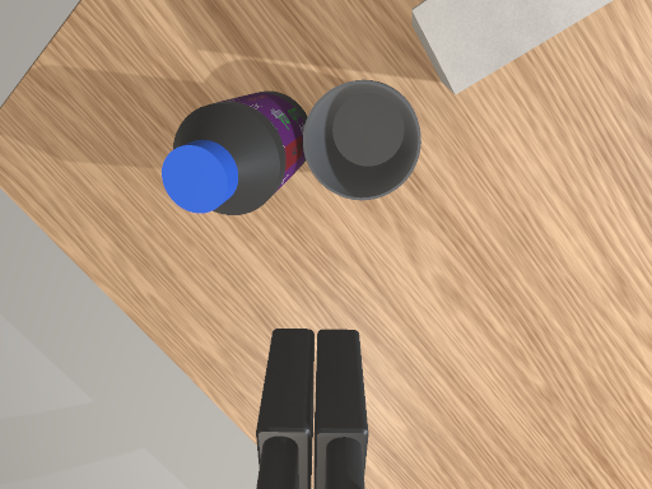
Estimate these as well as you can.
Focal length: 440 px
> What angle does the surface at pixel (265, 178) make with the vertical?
34 degrees
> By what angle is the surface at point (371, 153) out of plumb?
90 degrees
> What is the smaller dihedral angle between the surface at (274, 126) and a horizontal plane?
89 degrees
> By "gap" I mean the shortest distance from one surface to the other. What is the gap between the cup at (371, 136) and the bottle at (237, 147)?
0.005 meters
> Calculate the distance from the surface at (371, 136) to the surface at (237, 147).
0.106 meters
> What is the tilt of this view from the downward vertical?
25 degrees
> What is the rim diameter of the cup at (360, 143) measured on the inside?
0.061 meters
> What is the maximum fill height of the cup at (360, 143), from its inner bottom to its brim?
0.043 meters
